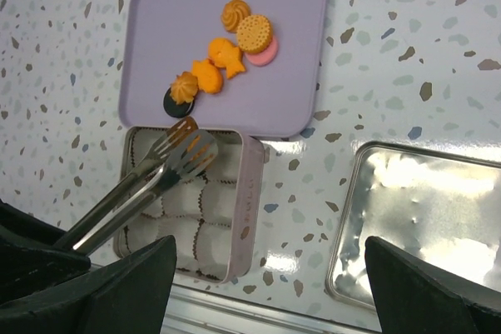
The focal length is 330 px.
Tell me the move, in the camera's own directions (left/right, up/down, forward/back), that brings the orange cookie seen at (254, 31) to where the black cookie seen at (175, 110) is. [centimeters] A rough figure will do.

left by 11, then down by 8, then forward by 5

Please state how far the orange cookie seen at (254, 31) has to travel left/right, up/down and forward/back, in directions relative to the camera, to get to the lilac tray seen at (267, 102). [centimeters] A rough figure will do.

right by 2, then down by 8, then forward by 1

